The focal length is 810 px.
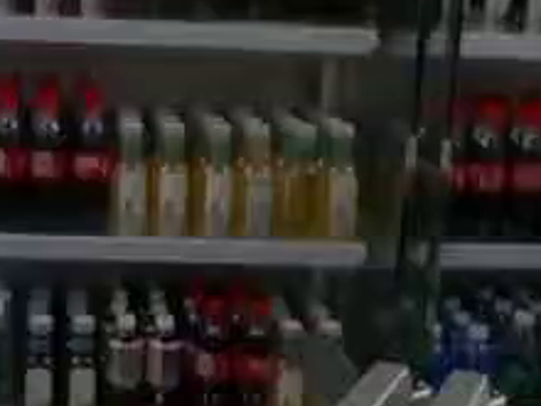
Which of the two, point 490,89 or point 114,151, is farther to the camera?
point 490,89

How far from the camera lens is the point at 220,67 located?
1.707 meters

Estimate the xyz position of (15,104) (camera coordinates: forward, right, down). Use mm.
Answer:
(1308, -424, -164)

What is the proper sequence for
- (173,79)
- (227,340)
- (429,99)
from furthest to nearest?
(173,79) → (227,340) → (429,99)

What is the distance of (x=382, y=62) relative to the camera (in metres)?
1.420

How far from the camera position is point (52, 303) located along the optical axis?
1.468 metres

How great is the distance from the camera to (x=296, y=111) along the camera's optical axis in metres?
1.562

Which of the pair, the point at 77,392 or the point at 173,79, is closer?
the point at 77,392

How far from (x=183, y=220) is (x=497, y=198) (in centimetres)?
55.9

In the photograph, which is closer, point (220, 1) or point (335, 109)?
point (220, 1)

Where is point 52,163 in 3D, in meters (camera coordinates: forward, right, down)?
(1.308, -0.359, -0.064)

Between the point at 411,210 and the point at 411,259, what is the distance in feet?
0.260

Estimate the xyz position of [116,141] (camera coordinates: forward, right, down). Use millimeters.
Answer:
(1361, -261, -104)

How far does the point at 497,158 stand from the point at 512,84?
378 millimetres

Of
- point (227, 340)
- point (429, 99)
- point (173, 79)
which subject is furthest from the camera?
point (173, 79)

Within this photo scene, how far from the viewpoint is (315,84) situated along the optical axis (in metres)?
1.787

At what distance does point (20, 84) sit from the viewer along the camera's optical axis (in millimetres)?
1469

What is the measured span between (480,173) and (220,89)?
53.4 cm

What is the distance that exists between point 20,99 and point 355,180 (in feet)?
1.953

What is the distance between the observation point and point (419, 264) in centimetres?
137.7

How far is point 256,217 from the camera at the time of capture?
1.414m

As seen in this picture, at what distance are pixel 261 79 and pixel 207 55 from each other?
0.128 metres

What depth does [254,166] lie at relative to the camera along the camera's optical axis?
140.3 cm
